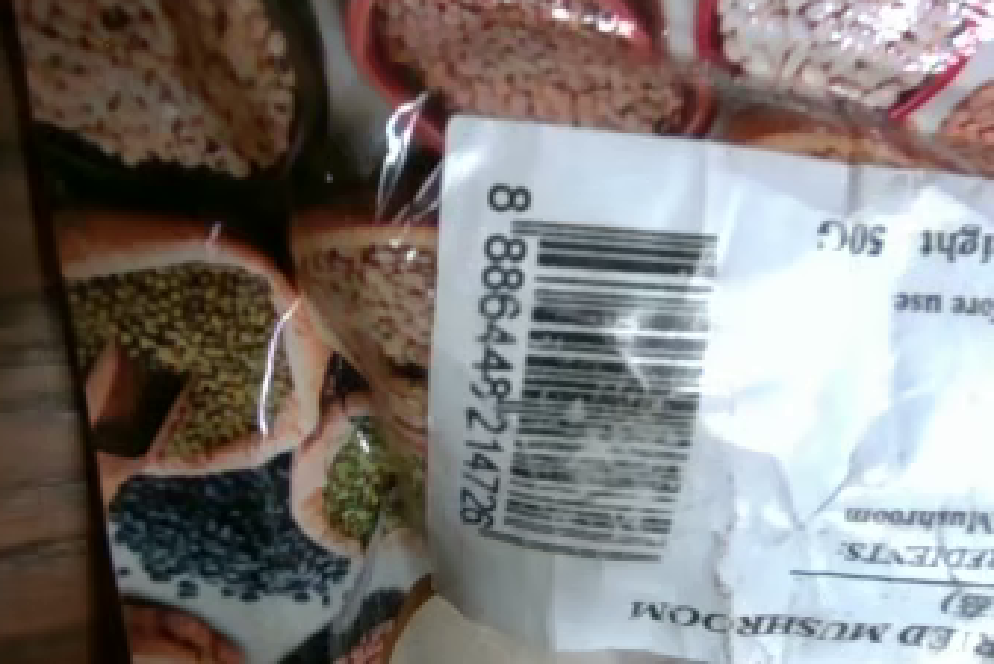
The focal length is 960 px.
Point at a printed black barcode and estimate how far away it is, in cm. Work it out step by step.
Pixel: (603, 411)
Edge pixels: (591, 555), (616, 228)
Span in the image = √((616 - 591)² + (555 - 228)²) = 328 px
True span ≈ 3.0 cm
Distance = focal length × true span / span in the image = 960 × 3.0 / 328 = 8.8 cm
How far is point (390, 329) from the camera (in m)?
0.081
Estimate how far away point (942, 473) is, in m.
0.093
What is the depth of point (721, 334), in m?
0.085
